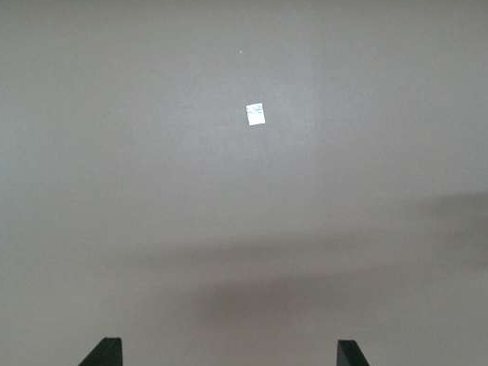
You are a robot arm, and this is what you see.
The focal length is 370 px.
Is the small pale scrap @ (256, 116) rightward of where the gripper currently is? yes
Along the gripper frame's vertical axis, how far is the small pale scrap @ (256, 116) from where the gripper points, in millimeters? 168 millimetres up
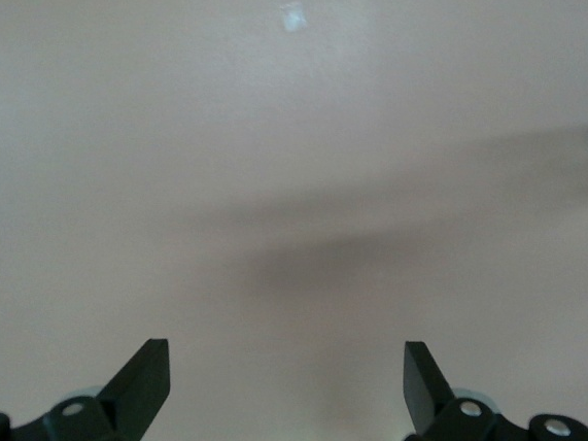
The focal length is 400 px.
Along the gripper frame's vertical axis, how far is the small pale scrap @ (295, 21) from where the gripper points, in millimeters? 244 millimetres up
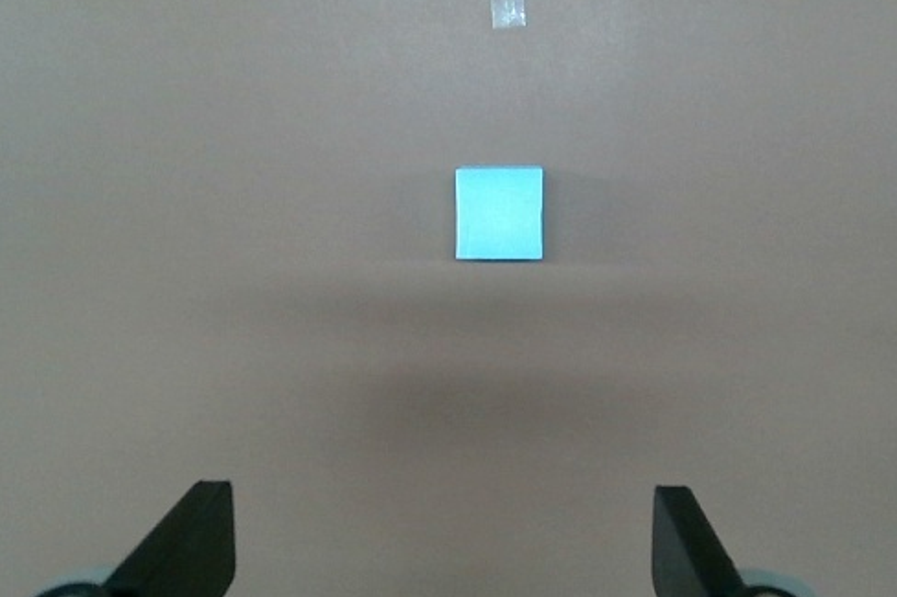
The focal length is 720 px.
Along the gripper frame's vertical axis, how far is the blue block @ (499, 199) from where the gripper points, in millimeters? 54 millimetres up
